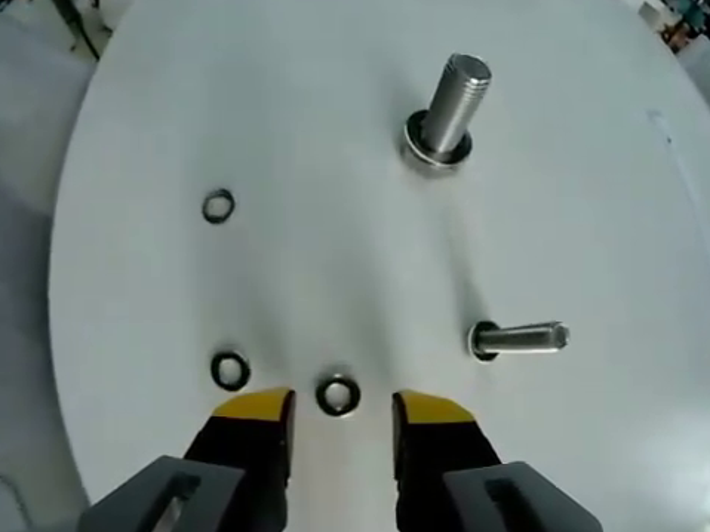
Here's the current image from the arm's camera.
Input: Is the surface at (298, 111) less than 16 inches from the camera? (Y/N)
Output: Y.
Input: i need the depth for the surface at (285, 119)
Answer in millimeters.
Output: Approx. 159 millimeters.
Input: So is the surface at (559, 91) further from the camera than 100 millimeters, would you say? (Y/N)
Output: Y.
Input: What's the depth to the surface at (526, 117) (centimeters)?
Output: Approx. 17.2 centimeters.
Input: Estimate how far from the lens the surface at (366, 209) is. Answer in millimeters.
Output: Approx. 148 millimeters.
